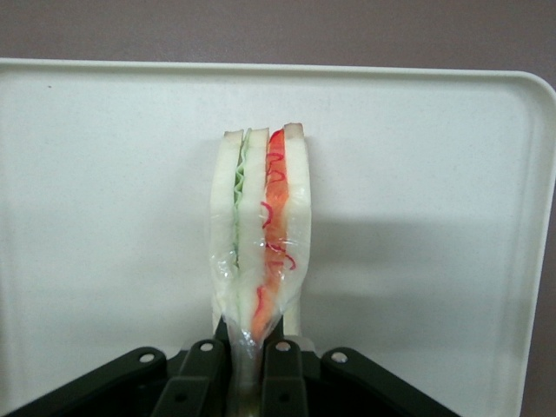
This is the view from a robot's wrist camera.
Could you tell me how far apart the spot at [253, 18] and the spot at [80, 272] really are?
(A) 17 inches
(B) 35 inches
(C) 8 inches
(C) 8 inches
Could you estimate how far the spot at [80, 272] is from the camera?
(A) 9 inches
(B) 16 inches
(A) 9 inches
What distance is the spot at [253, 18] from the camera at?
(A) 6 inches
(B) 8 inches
(B) 8 inches
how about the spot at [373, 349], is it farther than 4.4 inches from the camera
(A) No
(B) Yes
(B) Yes
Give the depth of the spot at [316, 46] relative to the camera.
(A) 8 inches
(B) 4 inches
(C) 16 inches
(A) 8 inches
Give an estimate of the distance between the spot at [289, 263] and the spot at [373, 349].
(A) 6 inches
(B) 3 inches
(A) 6 inches
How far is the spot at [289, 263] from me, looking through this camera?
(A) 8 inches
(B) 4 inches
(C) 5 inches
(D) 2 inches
(C) 5 inches
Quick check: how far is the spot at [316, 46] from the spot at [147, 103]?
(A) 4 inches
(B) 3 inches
(A) 4 inches
